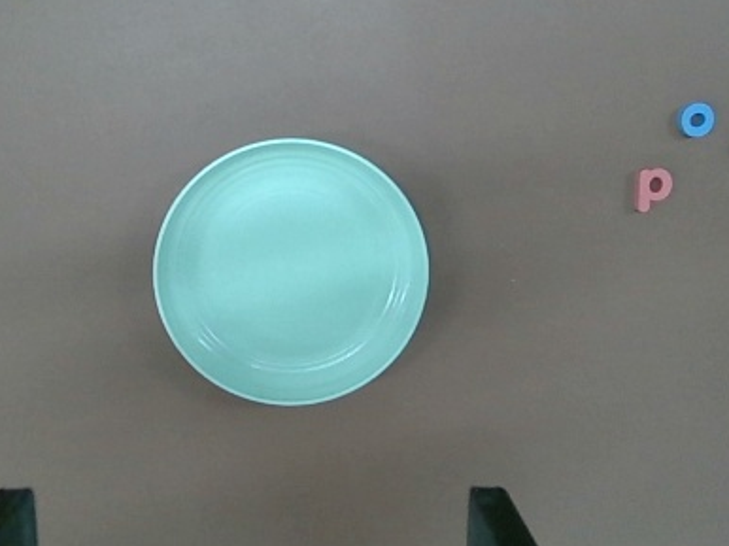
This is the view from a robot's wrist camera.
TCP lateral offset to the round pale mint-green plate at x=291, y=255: 0.003 m right
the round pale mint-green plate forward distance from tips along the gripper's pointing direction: 0.385 m
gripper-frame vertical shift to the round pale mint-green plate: 0.007 m up
